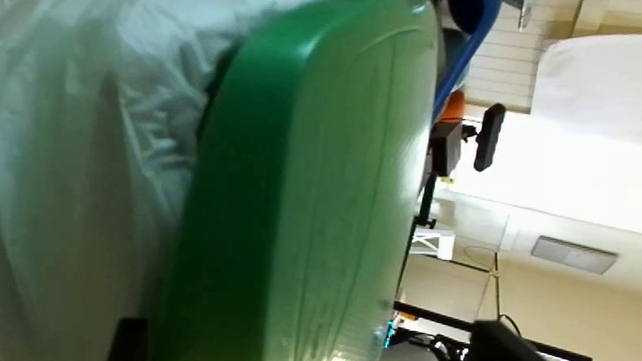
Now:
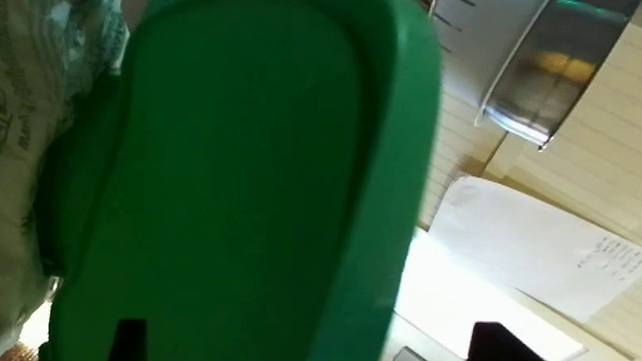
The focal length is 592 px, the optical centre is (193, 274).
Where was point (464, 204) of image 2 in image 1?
[562, 72]
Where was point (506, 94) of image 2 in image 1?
out of view
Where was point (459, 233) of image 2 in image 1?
[565, 102]
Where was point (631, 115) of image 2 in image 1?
out of view
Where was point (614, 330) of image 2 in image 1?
out of view
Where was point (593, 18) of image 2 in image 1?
out of view
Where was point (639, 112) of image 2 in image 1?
out of view
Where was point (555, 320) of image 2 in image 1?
out of view
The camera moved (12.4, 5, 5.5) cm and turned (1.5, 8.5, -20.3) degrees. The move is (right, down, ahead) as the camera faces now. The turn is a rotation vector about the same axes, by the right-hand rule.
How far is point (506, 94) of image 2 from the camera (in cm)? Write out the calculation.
In image 1: out of view, so can't triangulate
Depth by eye ≈ 66.7 cm
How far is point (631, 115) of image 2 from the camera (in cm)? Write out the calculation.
In image 1: out of view, so can't triangulate
Depth by eye ≈ 175.3 cm
